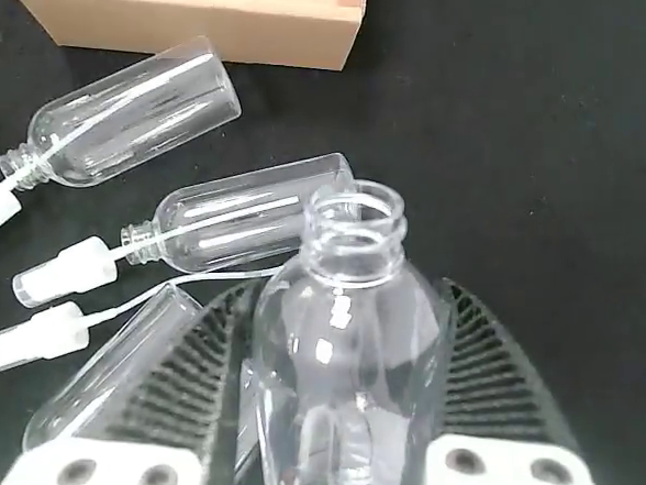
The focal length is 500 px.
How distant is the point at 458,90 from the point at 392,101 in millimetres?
40

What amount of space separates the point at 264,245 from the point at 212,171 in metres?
0.053

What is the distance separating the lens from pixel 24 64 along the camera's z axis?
0.850ft

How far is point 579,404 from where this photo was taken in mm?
268

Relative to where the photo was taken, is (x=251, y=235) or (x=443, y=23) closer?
(x=251, y=235)

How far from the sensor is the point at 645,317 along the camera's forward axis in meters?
0.279

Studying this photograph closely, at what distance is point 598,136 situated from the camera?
0.292m

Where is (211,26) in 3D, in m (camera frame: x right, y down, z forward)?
(-0.054, -0.105, 0.242)

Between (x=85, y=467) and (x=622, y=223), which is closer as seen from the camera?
(x=85, y=467)

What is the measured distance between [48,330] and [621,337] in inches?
11.52

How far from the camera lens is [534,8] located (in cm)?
30.0

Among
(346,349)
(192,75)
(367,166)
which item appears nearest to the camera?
(346,349)

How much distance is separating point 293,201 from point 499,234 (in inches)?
4.68

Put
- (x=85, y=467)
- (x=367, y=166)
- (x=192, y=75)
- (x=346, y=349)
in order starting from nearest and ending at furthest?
1. (x=85, y=467)
2. (x=346, y=349)
3. (x=192, y=75)
4. (x=367, y=166)

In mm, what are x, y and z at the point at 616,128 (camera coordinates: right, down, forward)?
(174, -68, 294)

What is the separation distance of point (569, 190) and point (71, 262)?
267 mm

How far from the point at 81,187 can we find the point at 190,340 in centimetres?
18.1

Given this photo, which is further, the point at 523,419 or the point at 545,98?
the point at 545,98

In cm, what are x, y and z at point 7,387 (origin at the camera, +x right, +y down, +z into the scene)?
(-14.9, 6.8, 23.8)

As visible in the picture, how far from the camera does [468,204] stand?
0.909 feet

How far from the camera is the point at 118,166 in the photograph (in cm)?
24.3

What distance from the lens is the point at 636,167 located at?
0.292 m

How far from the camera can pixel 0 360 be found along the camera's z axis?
0.744 ft
